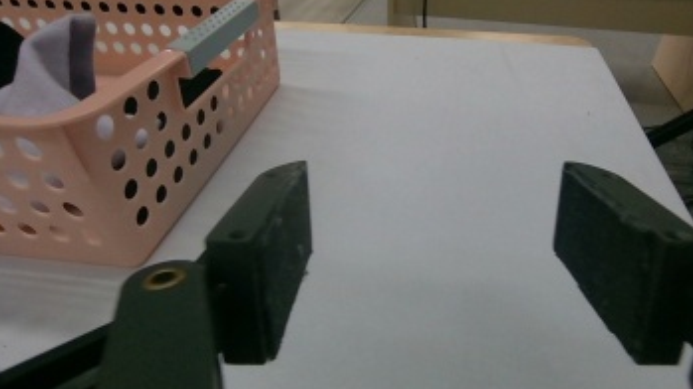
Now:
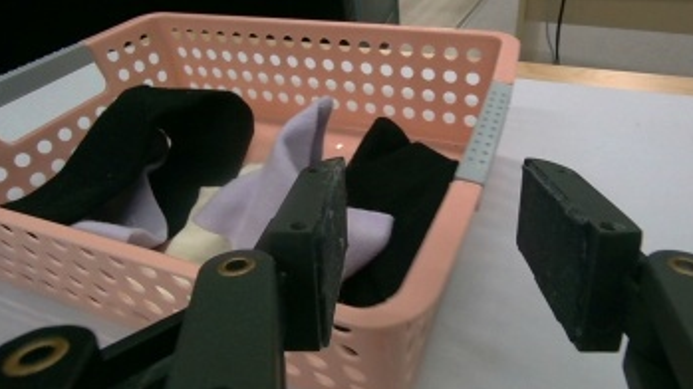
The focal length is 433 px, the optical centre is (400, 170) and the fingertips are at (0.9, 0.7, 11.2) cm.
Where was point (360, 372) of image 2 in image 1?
[76, 207]
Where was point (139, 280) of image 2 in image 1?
out of view
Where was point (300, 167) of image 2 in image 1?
[57, 76]
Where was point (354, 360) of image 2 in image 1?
[62, 192]
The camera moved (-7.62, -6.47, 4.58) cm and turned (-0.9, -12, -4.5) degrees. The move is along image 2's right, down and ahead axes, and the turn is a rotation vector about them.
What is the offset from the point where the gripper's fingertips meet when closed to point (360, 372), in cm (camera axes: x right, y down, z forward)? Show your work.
Match in image 1: (76, 207)
Lens distortion: small
With the camera's turn undone = (76, 207) rotated by (0.9, 12, 4.5) degrees = (199, 177)
Parallax in y = 177 - 372 = -195 px
Pixels from centre = 177 - 170 = 7 px
Depth = (focal length * move down - pixels from centre * move ahead) / parallax = (433 * (-6.47) - 7 * 4.58) / (-195) = (-2801.51 - 32.06) / (-195) = -2833.57 / (-195) = 14.5 cm
Right of the camera = (x - centre x) * depth / focal length = (360 - 400) * 14.5 / 433 = -1.3 cm
Down from the camera = (y - centre y) * depth / focal length = (372 - 170) * 14.5 / 433 = 6.8 cm
From the fingertips = (right, down, depth) - fingertips = (-1.3, 6.8, 14.5) - (0.9, 0.7, 11.2) = (-2.2, 6.1, 3.3) cm
Between the fingers? no
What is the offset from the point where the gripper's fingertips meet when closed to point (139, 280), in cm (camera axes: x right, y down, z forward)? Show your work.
Match in image 1: out of view, so can't triangulate
Estimated depth ≈ 15.6 cm
Right of the camera = (x - centre x) * depth / focal length = (139 - 400) * 15.6 / 433 = -9.4 cm
Down from the camera = (y - centre y) * depth / focal length = (280 - 170) * 15.6 / 433 = 4.0 cm
From the fingertips = (right, down, depth) - fingertips = (-9.4, 4.0, 15.6) - (0.9, 0.7, 11.2) = (-10.3, 3.3, 4.4) cm
Between the fingers? no
